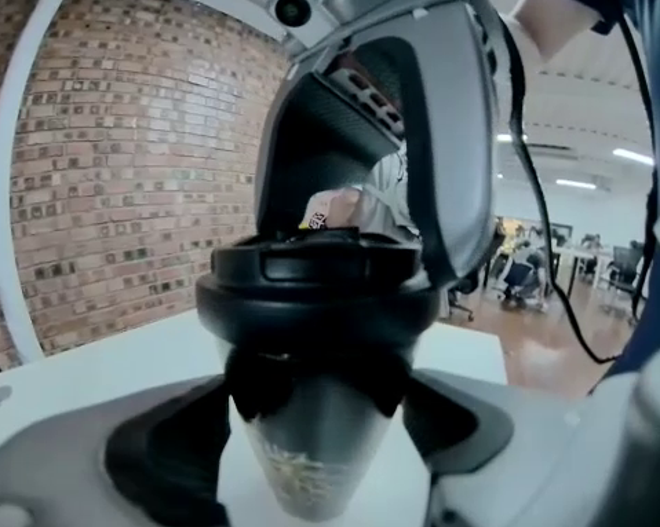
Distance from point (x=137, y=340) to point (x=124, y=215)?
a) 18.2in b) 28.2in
b)
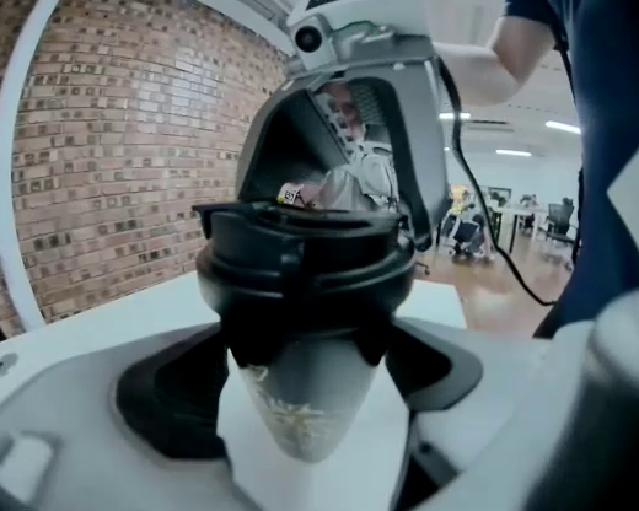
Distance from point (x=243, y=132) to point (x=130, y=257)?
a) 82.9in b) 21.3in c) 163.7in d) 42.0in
d)
